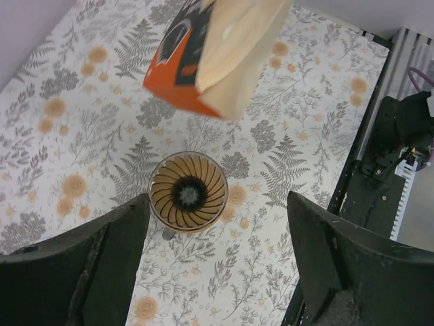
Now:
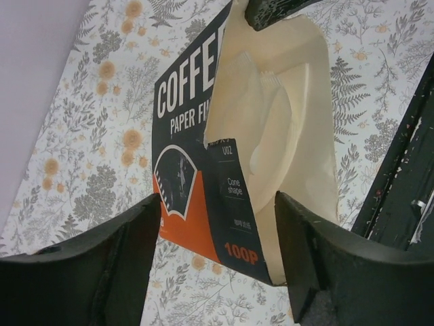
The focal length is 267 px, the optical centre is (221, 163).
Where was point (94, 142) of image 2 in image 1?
[23, 185]
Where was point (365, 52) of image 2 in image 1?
[306, 134]
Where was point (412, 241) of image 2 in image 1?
hidden
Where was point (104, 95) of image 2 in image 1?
[46, 133]
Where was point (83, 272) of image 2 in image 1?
on the gripper
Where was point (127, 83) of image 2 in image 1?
[78, 125]
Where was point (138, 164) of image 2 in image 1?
[78, 214]
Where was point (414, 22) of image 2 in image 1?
[339, 118]
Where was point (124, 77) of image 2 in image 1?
[75, 118]
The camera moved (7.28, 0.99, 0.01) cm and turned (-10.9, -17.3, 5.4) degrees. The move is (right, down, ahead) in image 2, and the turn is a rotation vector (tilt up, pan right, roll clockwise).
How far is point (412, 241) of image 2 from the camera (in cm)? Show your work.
Same point in image 1: hidden, so can't triangulate
Depth ≈ 43.7 cm
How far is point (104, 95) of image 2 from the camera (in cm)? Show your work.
Same point in image 1: (46, 133)
Lens distortion: small
Corrected for the turn = (46, 133) rotated by (10.9, 17.3, -5.4) degrees = (137, 99)
Disparity in x = 137 − 104 = 33 px
Pixels from centre = 137 − 221 = -84 px
Depth = (focal length × move right − pixels from centre × move ahead) ÷ disparity = (267 × 7.28 − (-84) × 0.01) ÷ 33 = (1943.76 − (-0.84)) ÷ 33 = 1944.6 ÷ 33 = 58.9 cm
